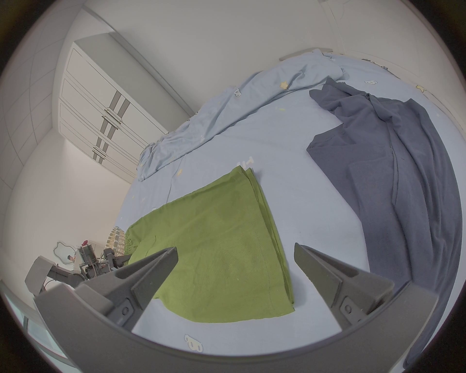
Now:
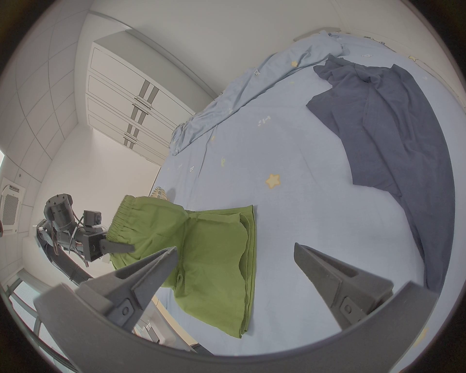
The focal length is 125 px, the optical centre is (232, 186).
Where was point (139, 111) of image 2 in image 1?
[109, 124]
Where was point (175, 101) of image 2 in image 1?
[147, 117]
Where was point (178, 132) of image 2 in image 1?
[146, 153]
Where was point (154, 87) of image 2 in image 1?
[125, 99]
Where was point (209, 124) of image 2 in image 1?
[177, 151]
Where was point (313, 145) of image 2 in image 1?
[320, 226]
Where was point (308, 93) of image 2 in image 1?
[307, 129]
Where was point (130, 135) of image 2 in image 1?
[99, 150]
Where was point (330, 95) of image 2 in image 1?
[342, 139]
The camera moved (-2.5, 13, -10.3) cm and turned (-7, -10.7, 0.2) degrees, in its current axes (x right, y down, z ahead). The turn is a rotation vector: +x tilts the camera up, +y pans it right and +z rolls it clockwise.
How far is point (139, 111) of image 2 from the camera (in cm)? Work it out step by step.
Match in image 1: (109, 124)
Lens distortion: too large to triangulate
Depth by eye ≈ 117.6 cm
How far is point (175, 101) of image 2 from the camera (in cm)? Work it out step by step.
Match in image 1: (147, 117)
Lens distortion: too large to triangulate
Depth by eye ≈ 108.7 cm
